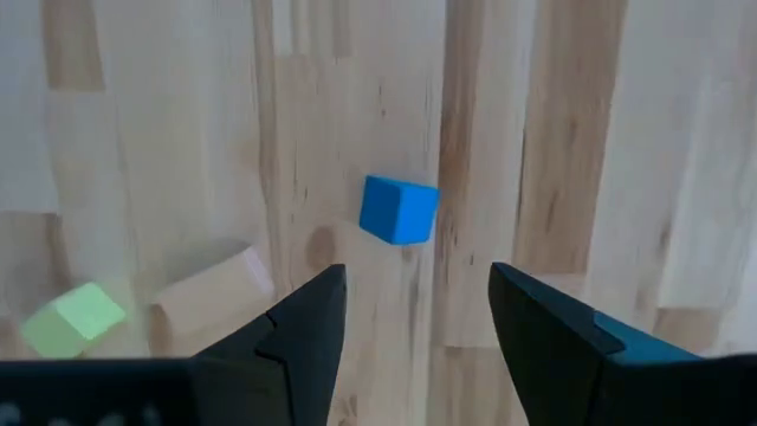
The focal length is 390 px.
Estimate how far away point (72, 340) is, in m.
0.238
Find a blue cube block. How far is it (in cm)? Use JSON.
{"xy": [398, 211], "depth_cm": 19.3}
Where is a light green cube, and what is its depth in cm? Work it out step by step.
Location: (64, 329)
Edge pixels: (54, 300), (90, 345)
Size in pixels = sqrt((90 - 54)**2 + (345 - 300)**2) = 58 px
Actual size ~ 3.5 cm
Depth = focal length * actual size / size in pixels = 390 * 3.5 / 58 = 23.5 cm
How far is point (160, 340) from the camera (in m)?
0.238
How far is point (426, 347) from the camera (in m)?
0.233
